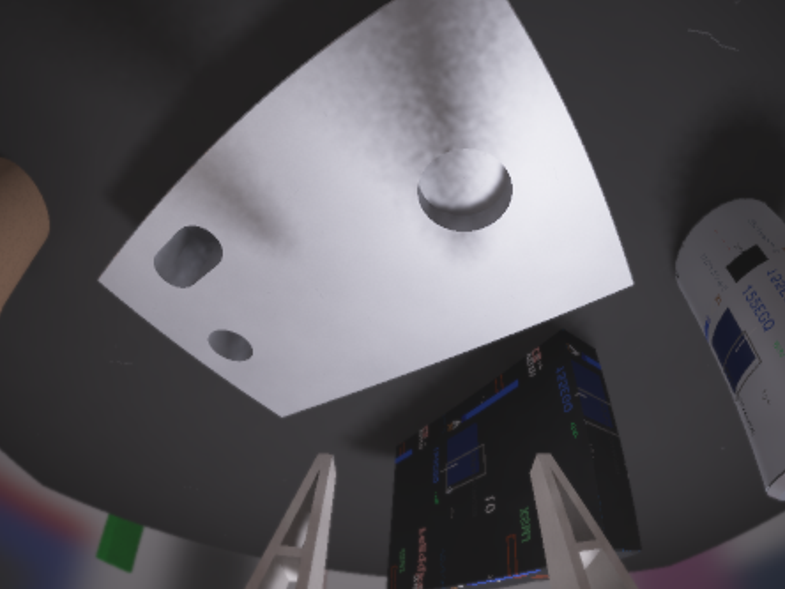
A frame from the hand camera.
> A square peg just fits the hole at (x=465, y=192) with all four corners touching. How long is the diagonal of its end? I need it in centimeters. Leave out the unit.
2.7
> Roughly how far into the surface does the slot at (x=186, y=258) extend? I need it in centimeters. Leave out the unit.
2.9
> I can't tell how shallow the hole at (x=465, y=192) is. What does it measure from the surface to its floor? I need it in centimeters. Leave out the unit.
0.9
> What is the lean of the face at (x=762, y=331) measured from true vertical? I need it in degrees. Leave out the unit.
0
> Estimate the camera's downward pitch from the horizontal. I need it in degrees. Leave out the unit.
47
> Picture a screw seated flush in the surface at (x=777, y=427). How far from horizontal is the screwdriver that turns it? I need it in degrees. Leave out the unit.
0
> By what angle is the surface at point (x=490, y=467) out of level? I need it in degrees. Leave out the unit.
90
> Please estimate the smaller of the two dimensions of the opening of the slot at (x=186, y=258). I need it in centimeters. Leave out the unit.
1.9
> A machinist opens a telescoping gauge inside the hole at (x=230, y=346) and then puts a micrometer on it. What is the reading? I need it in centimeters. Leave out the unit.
2.1
